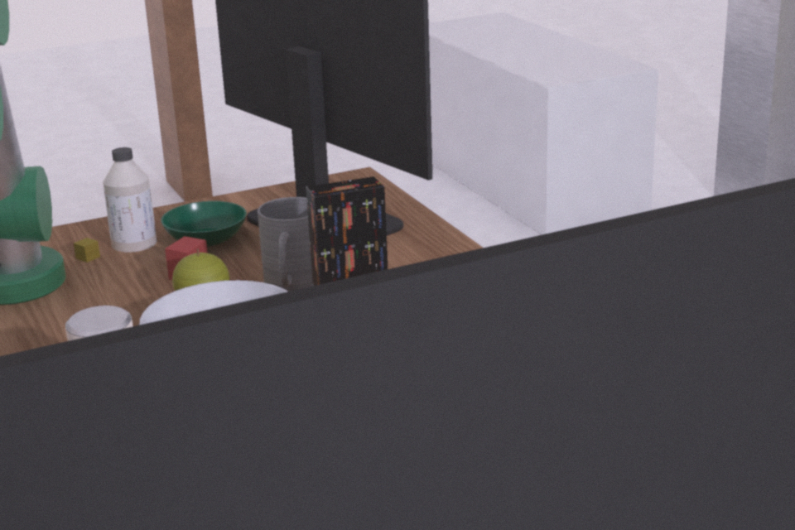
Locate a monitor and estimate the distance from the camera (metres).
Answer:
(334,79), 1.776 metres

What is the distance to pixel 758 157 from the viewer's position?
11.244ft

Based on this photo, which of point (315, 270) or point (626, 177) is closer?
point (315, 270)

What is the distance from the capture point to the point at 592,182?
134.30 inches

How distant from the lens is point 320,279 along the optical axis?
4.938 feet

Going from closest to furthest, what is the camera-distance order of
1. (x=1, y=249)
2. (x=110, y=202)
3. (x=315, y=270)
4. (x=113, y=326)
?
(x=113, y=326) < (x=315, y=270) < (x=1, y=249) < (x=110, y=202)

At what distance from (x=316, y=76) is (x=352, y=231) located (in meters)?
0.382

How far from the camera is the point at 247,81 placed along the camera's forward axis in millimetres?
1968

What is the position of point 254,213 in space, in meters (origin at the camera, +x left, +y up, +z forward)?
(0.228, 0.083, 1.941)

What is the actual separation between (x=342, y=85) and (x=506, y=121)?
5.803 feet

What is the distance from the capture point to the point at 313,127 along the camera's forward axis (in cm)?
181.2

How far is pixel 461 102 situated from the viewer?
371.6 cm

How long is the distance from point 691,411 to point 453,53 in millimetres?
2692

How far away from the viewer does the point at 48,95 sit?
4951 millimetres

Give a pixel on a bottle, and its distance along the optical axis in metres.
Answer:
(128, 204), 1.810 metres

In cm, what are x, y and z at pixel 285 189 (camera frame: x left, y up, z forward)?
(19.1, 12.9, 206.6)

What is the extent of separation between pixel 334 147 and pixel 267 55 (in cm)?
231.2

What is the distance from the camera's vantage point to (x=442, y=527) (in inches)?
41.17

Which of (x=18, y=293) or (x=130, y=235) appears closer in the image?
(x=18, y=293)
